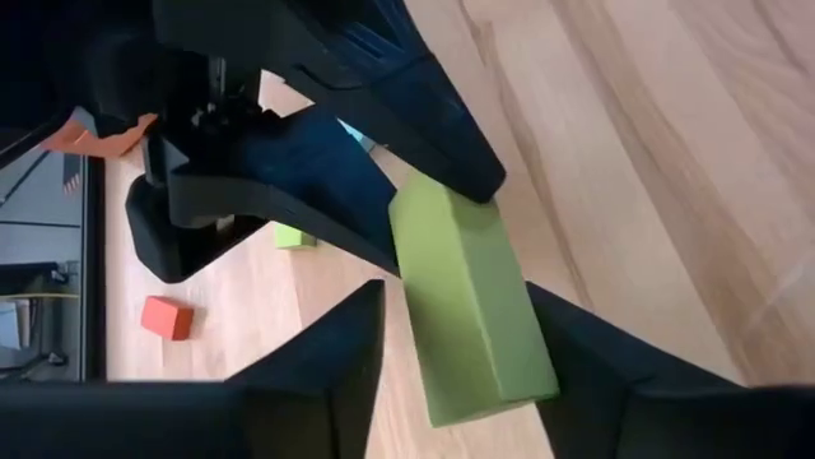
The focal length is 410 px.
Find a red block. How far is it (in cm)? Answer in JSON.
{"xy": [166, 314], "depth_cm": 37.0}
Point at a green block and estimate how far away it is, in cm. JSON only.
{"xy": [488, 374], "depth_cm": 7.4}
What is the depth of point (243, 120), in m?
0.133
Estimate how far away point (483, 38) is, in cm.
25.4
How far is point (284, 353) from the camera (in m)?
0.067
